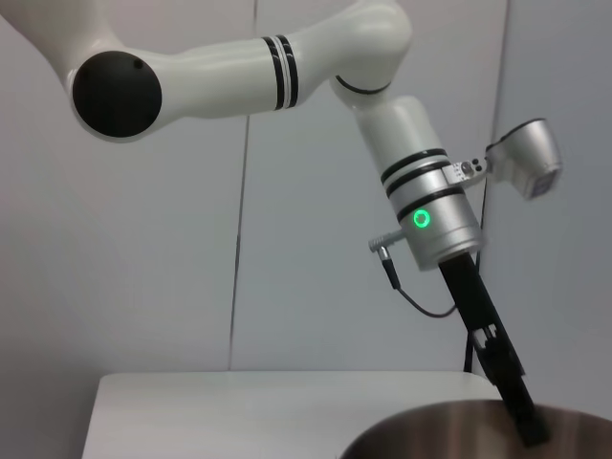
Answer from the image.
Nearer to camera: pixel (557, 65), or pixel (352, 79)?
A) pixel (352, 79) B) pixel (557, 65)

A

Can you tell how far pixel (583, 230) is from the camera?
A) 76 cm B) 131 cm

A

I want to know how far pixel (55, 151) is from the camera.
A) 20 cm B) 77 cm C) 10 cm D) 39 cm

B

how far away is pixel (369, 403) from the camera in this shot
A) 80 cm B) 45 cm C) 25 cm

A

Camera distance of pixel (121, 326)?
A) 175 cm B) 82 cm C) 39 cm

B

